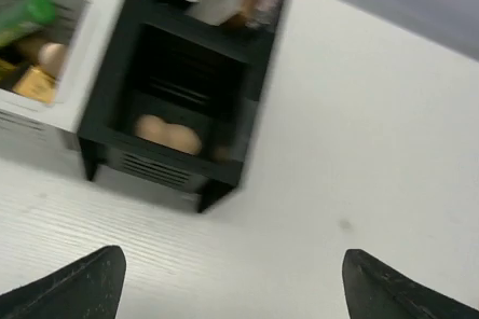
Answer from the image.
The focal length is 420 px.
Operator: Would the green tube sit on the right once the photo is rotated through 180 degrees?
Robot: yes
Operator: Which of the gripper's sides, right or left, faces the green tube from the wrist camera's view?
Robot: left
